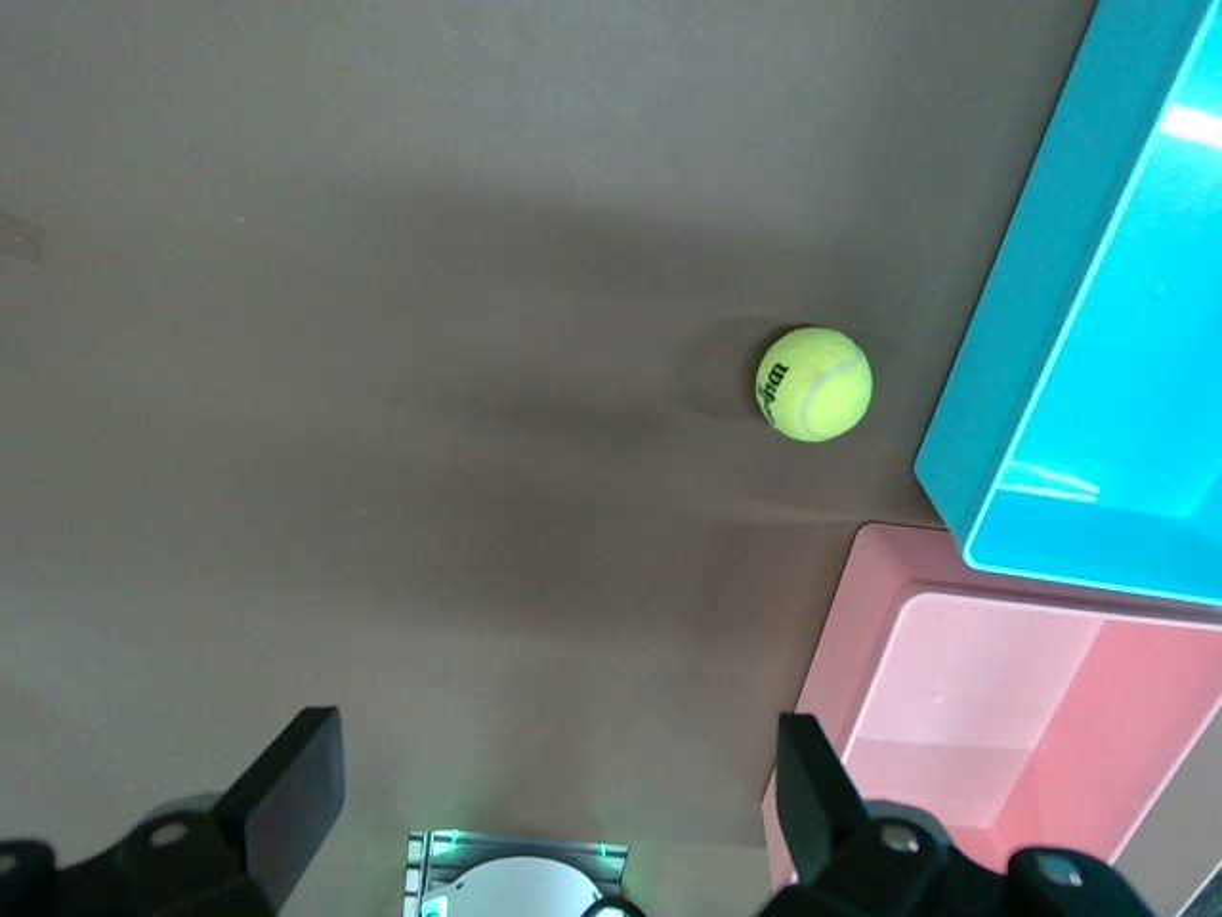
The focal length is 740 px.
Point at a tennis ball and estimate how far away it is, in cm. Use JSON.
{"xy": [812, 383], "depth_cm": 41.3}
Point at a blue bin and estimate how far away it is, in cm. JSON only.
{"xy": [1041, 365], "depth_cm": 37.9}
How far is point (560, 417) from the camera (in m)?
0.48
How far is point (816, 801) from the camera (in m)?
0.12
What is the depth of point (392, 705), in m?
0.58
